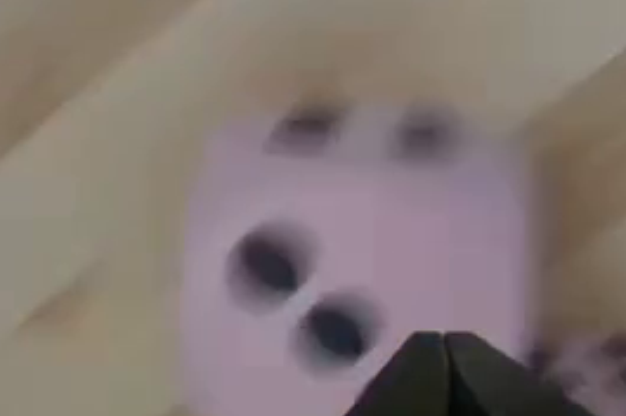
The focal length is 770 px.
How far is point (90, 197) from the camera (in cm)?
24.1
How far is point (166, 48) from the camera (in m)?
0.228
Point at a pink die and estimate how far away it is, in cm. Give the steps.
Pixel: (360, 211)
Endpoints: (183, 287), (530, 287)
Size in pixels = 530 − 183 = 347 px
Real size ≈ 7.8 cm
Distance from the camera = focal length × real size / size in pixels = 770 × 7.8 / 347 = 17.3 cm
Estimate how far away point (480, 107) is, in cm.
23.6
